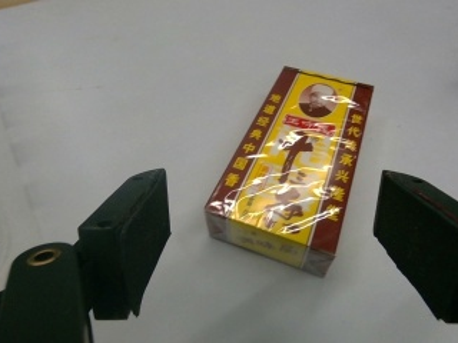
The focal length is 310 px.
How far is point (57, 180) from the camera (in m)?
0.176
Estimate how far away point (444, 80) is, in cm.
23.2
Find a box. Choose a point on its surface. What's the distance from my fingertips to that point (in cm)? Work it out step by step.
Where the fingertips would meet: pixel (268, 192), depth ≈ 11.4 cm
Box: pixel (274, 210), depth ≈ 13.6 cm
Forward = object depth - fingertip depth = 13.6 - 11.4 = 2.2 cm
Right of the fingertips ≈ 0.4 cm
Down from the fingertips ≈ 1.0 cm
Distance = √(forward² + right² + down²) = √(2.2² + 0.4² + 1.0²) = 2.4 cm
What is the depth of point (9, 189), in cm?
17.2
